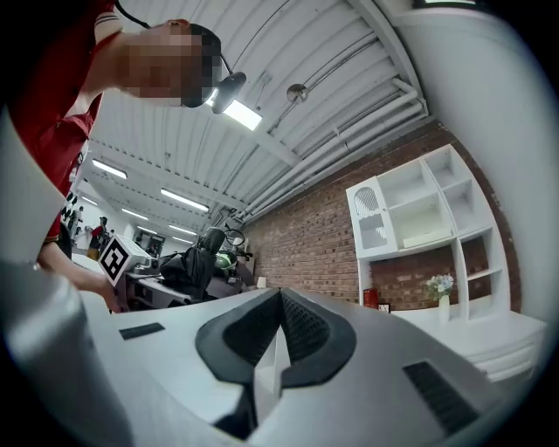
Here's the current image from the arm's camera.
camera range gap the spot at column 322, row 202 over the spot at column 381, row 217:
0.96 m
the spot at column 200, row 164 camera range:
2.24 m
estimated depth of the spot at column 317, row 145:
1.81 m
